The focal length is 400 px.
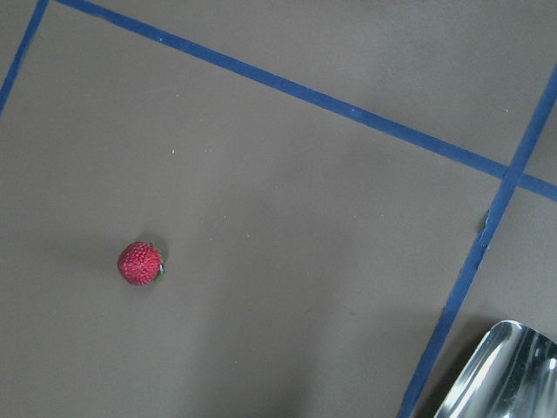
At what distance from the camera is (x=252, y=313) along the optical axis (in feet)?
1.01

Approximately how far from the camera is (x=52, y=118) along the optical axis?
33.4 cm

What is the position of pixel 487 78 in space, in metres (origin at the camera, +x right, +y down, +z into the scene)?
(0.149, -0.092, 0.287)

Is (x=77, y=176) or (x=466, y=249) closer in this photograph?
(x=466, y=249)

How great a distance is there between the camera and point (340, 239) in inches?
11.77

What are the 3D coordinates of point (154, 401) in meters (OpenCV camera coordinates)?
(-0.099, 0.152, 0.317)

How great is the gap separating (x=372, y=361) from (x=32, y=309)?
27.6 cm

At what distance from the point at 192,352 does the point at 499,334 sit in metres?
0.22

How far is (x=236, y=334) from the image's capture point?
30.9cm

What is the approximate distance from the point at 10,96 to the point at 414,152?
0.34m

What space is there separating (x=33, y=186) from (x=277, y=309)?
0.23 meters

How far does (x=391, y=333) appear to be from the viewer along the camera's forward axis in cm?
29.3

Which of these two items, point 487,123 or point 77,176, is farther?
point 77,176

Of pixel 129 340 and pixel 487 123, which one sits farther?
pixel 129 340

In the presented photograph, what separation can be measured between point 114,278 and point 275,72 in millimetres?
206

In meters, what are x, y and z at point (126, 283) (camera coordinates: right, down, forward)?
(-0.122, 0.061, 0.322)

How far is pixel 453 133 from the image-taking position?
11.40 inches

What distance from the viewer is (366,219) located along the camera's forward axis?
0.30 metres

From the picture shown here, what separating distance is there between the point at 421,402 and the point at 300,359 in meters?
0.09

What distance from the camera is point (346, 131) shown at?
30.0 cm

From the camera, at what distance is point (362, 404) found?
0.29m
